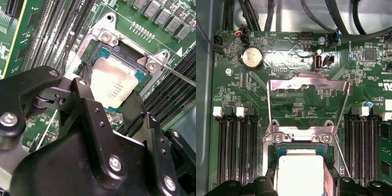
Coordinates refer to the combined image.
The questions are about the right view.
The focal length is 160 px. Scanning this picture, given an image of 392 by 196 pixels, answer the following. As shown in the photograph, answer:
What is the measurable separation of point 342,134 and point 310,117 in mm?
36

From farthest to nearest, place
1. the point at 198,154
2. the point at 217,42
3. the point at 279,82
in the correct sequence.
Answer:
the point at 217,42
the point at 198,154
the point at 279,82

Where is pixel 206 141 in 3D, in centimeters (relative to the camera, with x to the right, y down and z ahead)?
(-8.4, 4.2, 15.3)

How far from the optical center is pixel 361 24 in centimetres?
19.0

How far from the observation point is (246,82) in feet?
0.54

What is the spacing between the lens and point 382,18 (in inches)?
7.55

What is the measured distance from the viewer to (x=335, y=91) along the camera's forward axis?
0.17 meters

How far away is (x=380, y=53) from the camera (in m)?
0.17

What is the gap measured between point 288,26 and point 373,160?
171mm

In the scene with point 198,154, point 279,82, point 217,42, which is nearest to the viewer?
point 279,82

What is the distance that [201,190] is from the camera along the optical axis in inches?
5.72

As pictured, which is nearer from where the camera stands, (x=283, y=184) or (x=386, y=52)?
(x=283, y=184)

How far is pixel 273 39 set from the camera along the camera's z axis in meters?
0.17

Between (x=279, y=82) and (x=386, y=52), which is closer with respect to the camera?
(x=279, y=82)

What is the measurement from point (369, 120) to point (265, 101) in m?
0.11

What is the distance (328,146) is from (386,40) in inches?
5.07

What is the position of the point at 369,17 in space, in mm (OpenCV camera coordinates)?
(88, -95, 191)

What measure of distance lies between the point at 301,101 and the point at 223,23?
124 millimetres

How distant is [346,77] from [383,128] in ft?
0.20

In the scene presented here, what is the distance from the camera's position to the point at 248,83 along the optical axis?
0.16 meters

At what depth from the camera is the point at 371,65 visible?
0.17 m

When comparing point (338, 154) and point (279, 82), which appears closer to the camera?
point (279, 82)

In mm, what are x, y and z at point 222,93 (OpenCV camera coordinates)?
(-72, -4, 162)
